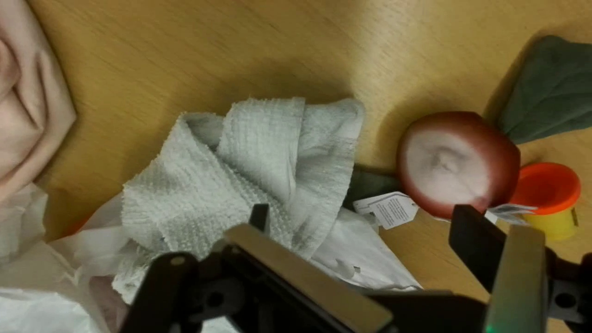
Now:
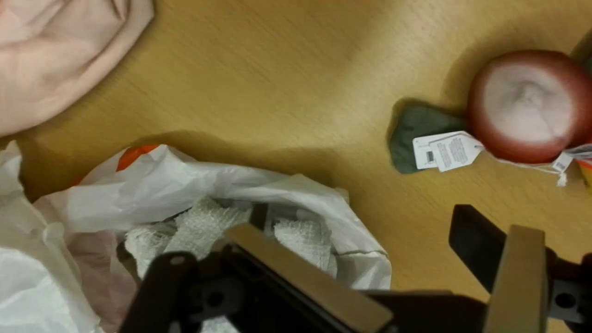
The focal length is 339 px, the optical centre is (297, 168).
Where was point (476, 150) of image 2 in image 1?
[414, 207]
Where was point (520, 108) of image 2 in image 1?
[439, 174]
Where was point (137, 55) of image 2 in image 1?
[66, 155]
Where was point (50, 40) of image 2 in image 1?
out of view
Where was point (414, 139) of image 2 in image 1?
[354, 202]
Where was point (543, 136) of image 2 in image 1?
[465, 197]
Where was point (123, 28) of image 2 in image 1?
[44, 135]
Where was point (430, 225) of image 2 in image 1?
hidden
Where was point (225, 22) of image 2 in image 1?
[150, 115]
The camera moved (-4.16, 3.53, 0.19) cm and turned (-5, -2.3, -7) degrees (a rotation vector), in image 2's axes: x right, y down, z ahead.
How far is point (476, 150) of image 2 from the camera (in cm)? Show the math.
Match in image 1: (414, 207)
Lens distortion: small
Without the rotation = (414, 207) rotated by (5, 2.3, 7) degrees = (425, 193)
Disparity in x = 425 - 476 = -51 px
Pixels from centre = 425 - 297 = 128 px
Depth = (focal length * move right - pixels from centre * move ahead) / disparity = (339 * (-4.16) - 128 * 0.19) / (-51) = (-1410.24 - 24.32) / (-51) = -1434.56 / (-51) = 28.1 cm
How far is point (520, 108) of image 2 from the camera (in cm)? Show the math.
Match in image 1: (439, 174)
Lens distortion: small
Without the rotation = (439, 174) rotated by (5, 2.3, 7) degrees = (455, 163)
Disparity in x = 455 - 520 = -65 px
Pixels from centre = 455 - 297 = 158 px
Depth = (focal length * move right - pixels from centre * move ahead) / disparity = (339 * (-4.16) - 158 * 0.19) / (-65) = (-1410.24 - 30.02) / (-65) = -1440.26 / (-65) = 22.2 cm
